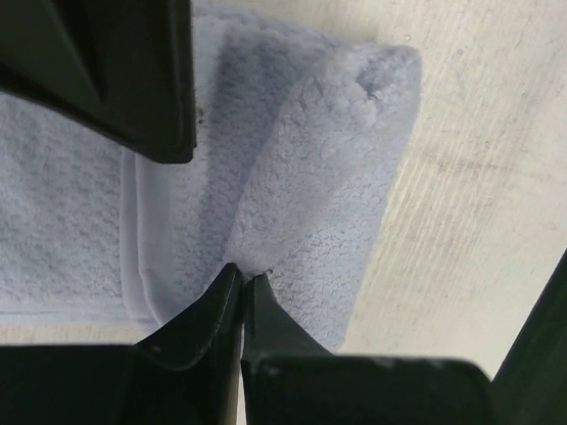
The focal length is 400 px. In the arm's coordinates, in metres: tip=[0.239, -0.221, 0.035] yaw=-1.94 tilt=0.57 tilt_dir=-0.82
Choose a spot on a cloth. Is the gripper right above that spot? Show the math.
Cloth: at (59, 226)
Going straight down, the gripper lands at: (233, 253)
Offset right in the image ≈ -0.063 m
Offset up in the image ≈ 0.019 m
Image right, in the arm's axes = (cos(yaw), sin(yaw)) = (cos(-1.94), sin(-1.94)) = (-0.361, -0.933)
Image up, in the arm's axes = (-sin(yaw), cos(yaw)) = (0.933, -0.361)
Move = offset right · image right + offset up · image up = -0.063 · (-0.361, -0.933) + 0.019 · (0.933, -0.361) = (0.040, 0.052) m
Target = tip + move = (0.239, -0.221) + (0.040, 0.052) = (0.279, -0.169) m
Distance to move = √(0.040² + 0.052²) = 0.066 m
Lined up (within 0.02 m)? 0.066 ≥ 0.02, so no
